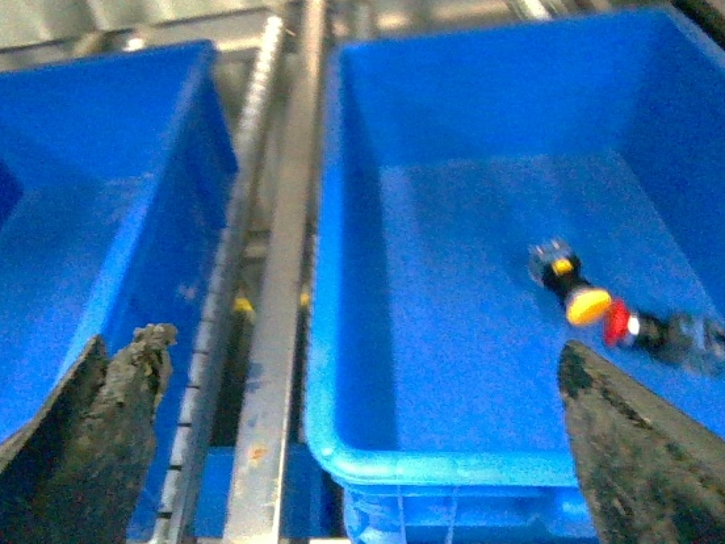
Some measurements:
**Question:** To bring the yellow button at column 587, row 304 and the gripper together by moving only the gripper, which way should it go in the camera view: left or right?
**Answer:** right

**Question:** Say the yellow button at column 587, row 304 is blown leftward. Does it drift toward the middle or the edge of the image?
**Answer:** the middle

